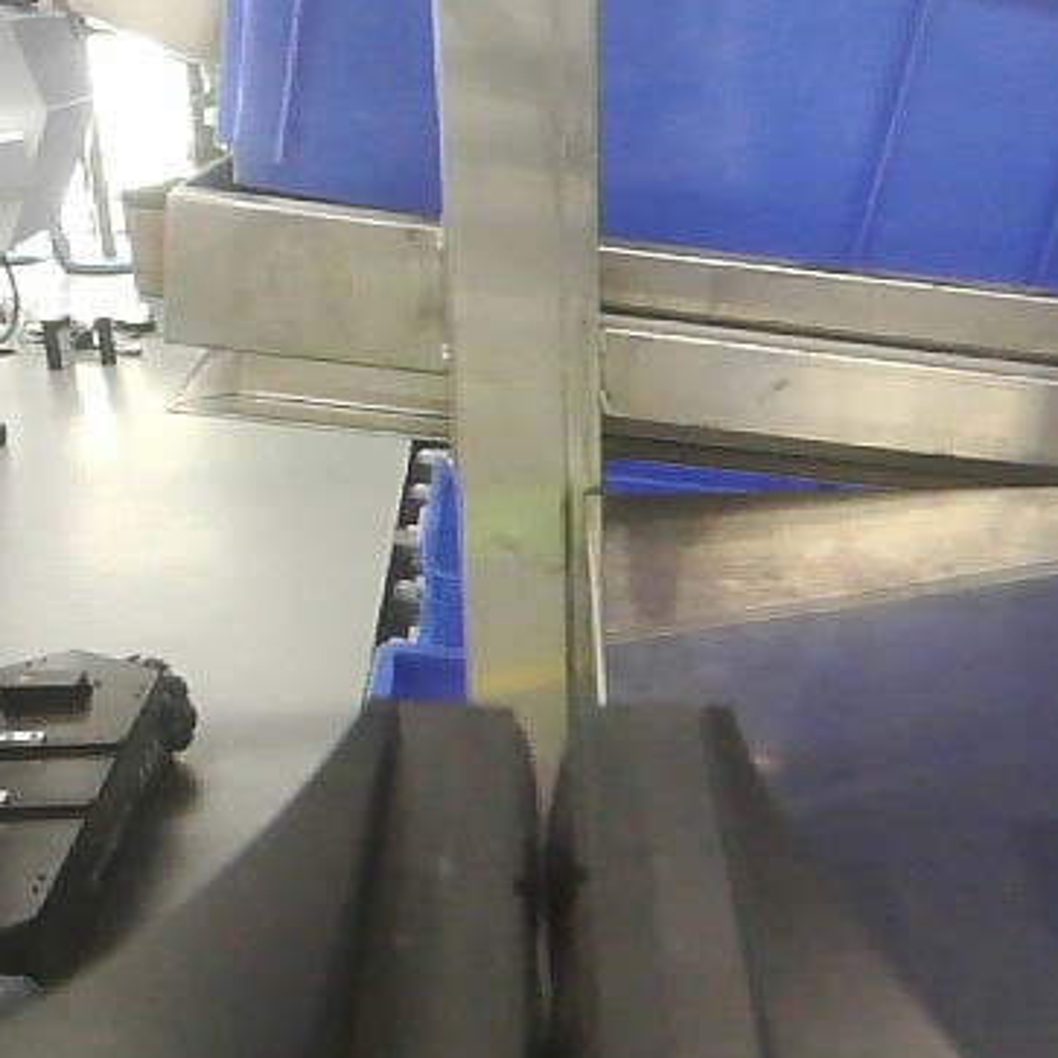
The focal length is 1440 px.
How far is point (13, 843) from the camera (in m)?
1.48
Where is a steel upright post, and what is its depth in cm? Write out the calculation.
Pixel: (517, 272)
Edges: (448, 316), (600, 315)
Size in the image = √((600 - 448)² + (316 - 315)²) = 152 px
Actual size ≈ 6.0 cm
Depth = focal length × actual size / size in the image = 1440 × 6.0 / 152 = 56.8 cm
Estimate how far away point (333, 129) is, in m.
0.63
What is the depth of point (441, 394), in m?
0.63
